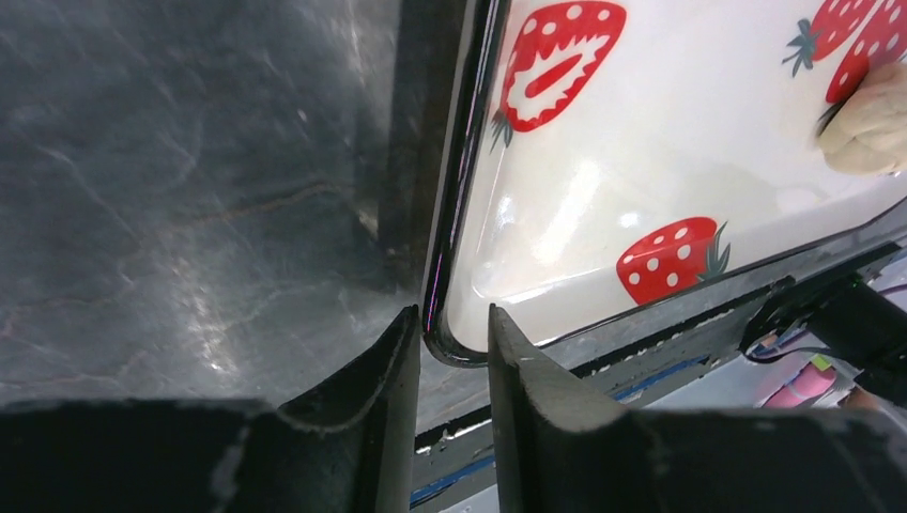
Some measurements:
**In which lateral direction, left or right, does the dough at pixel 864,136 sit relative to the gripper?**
Confirmed: right.

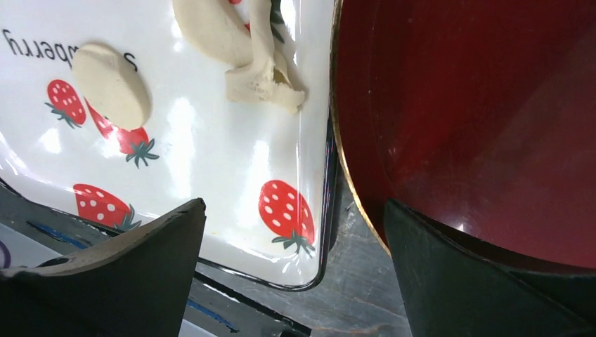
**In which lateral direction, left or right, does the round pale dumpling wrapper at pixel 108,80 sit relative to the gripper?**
Confirmed: left.

